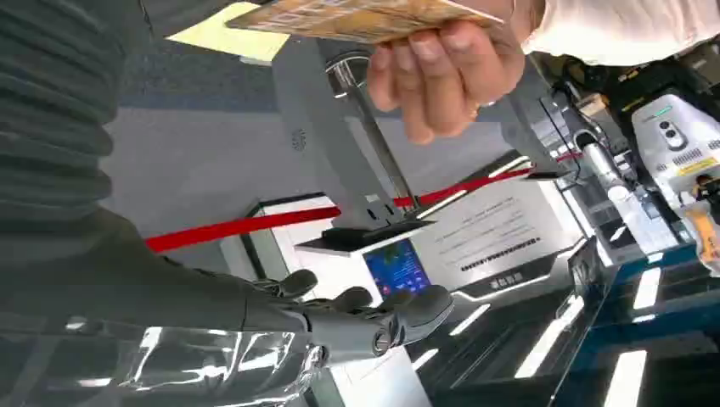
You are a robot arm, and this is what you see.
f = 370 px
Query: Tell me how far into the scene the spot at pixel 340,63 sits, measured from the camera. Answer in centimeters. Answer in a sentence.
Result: The spot at pixel 340,63 sits 194.0cm from the camera.
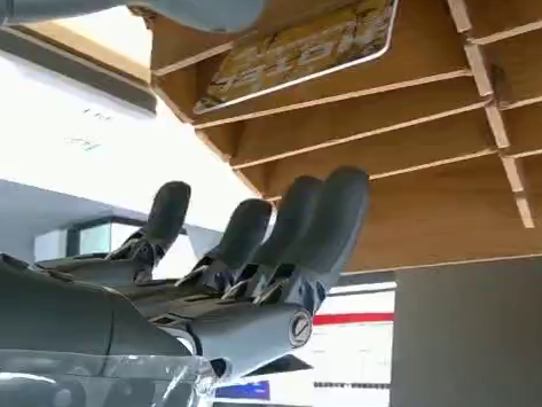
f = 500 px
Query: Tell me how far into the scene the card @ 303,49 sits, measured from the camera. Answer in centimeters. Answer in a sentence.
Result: The card @ 303,49 sits 12.7cm from the camera.
